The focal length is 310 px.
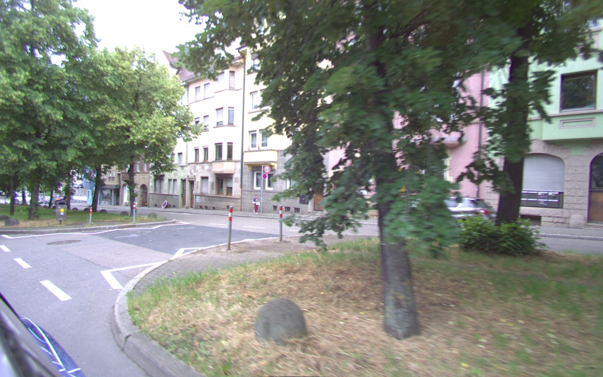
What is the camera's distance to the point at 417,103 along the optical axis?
2622 millimetres

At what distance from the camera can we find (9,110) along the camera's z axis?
1227 centimetres

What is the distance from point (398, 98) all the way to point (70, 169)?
2075 centimetres

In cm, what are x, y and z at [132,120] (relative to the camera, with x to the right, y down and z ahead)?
(-931, -368, 1778)

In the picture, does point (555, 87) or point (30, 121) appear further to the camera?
point (30, 121)

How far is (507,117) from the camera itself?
4.35 meters

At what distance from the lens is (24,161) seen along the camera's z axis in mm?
13499

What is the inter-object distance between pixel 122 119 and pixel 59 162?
3578mm

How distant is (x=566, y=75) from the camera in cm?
328

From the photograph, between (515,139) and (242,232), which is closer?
(515,139)

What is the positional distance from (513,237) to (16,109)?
17.4m

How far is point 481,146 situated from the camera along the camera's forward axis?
3.42 meters

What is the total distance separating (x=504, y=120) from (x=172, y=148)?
625 inches

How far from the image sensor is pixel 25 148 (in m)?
13.1

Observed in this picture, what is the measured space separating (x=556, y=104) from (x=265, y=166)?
23.6 m

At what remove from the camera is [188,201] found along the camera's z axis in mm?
34323

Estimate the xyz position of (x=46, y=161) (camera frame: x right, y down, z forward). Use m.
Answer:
(-11.39, -1.17, 14.24)

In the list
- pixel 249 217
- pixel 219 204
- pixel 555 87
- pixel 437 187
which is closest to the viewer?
pixel 437 187

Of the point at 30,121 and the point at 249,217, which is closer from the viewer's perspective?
the point at 30,121

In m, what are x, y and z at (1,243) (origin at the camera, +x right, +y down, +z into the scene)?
(-10.00, 1.83, 10.61)

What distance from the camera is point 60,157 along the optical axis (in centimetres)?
1526

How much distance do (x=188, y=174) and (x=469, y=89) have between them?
111ft

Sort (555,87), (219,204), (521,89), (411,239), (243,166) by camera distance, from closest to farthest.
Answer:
(555,87), (521,89), (411,239), (243,166), (219,204)
